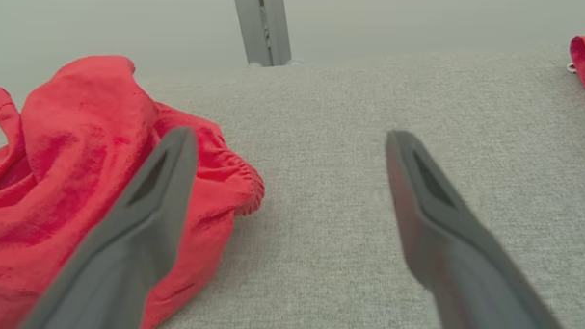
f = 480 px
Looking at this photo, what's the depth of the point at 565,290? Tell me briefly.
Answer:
Close to 0.226m.
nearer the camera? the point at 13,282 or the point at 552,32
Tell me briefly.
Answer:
the point at 13,282
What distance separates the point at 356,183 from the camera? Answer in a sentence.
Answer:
It's 0.294m away.
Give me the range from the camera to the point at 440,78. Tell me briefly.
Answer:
Maybe 0.395m.
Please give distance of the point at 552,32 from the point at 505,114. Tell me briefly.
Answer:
Straight line: 0.474m.
